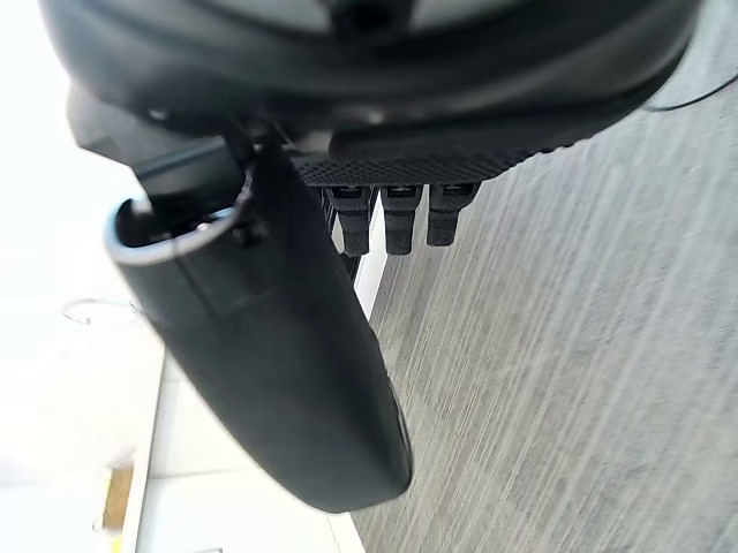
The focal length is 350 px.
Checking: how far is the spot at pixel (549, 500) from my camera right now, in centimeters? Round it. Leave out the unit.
71

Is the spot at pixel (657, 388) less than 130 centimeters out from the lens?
yes

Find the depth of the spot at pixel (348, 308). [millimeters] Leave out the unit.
62

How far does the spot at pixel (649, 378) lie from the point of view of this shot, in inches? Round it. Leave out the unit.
23

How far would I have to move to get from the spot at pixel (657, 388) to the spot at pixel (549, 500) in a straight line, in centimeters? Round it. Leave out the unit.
32

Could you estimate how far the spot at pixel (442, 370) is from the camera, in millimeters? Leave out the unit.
1039

